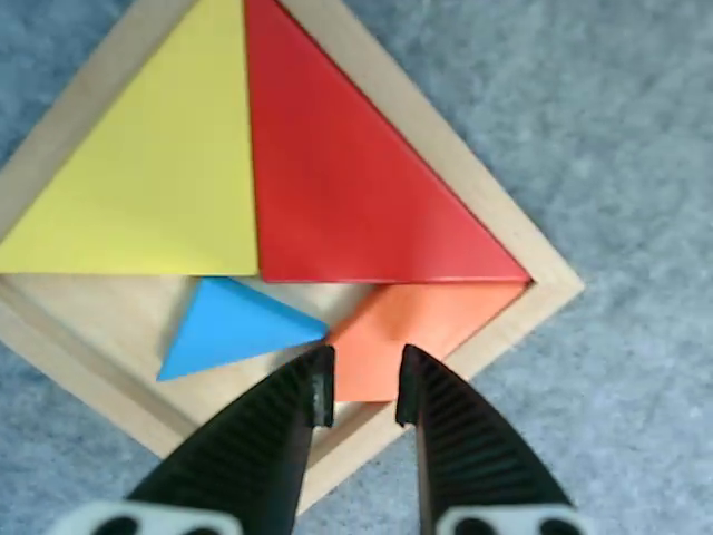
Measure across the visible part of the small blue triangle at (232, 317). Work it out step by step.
Real size ≈ 2.3 cm
Endpoints: (222, 278), (243, 359)
Size in the image = √((243 - 222)² + (359 - 278)²) = 84 px
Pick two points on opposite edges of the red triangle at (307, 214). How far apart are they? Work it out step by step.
Real size ≈ 4.5 cm
Endpoints: (259, 259), (397, 132)
Size in the image = √((397 - 259)² + (259 - 132)²) = 188 px
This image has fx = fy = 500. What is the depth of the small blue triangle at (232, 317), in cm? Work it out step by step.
Distance from the camera = focal length × real size / size in the image = 500 × 2.3 / 84 = 13.7 cm
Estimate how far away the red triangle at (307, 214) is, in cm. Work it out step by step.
Distance from the camera = focal length × real size / size in the image = 500 × 4.5 / 188 = 12.0 cm
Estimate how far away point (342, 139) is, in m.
0.12
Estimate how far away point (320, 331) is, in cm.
13.4
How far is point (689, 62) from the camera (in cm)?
12.1
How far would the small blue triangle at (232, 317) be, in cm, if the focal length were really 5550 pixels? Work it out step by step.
Distance from the camera = focal length × real size / size in the image = 5550 × 2.3 / 84 = 152.0 cm
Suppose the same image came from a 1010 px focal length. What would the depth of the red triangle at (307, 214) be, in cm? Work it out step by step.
Distance from the camera = focal length × real size / size in the image = 1010 × 4.5 / 188 = 24.2 cm
